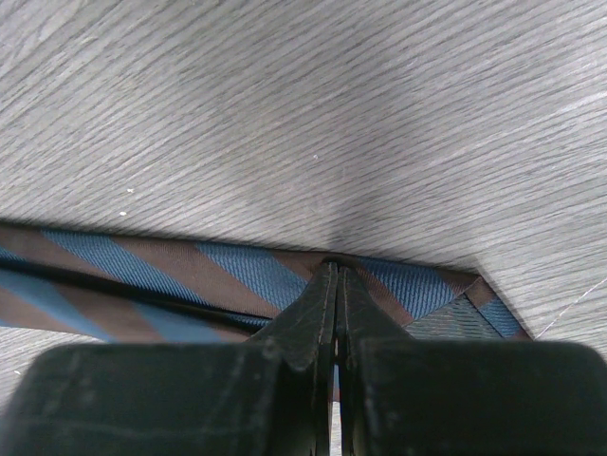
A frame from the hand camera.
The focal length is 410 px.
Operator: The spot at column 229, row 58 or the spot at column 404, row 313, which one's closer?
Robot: The nearer to the camera, of the spot at column 404, row 313 and the spot at column 229, row 58, is the spot at column 229, row 58.
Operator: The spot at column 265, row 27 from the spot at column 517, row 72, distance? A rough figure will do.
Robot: A string stretched from the spot at column 265, row 27 to the spot at column 517, row 72 would measure 7 cm.
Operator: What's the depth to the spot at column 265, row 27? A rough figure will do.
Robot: The spot at column 265, row 27 appears at a camera distance of 11 cm.
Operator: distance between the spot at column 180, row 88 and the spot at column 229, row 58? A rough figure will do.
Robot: Taking depth into account, the spot at column 180, row 88 and the spot at column 229, row 58 are 2 cm apart.
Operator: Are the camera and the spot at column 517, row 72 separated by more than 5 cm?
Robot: yes
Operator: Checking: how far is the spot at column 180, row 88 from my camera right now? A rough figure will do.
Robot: The image puts the spot at column 180, row 88 at a depth of 13 cm.
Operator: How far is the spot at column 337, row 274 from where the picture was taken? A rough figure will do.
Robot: The spot at column 337, row 274 lies at roughly 13 cm from the camera.
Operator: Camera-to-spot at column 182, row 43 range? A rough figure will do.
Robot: From the look of it, the spot at column 182, row 43 is 12 cm from the camera.
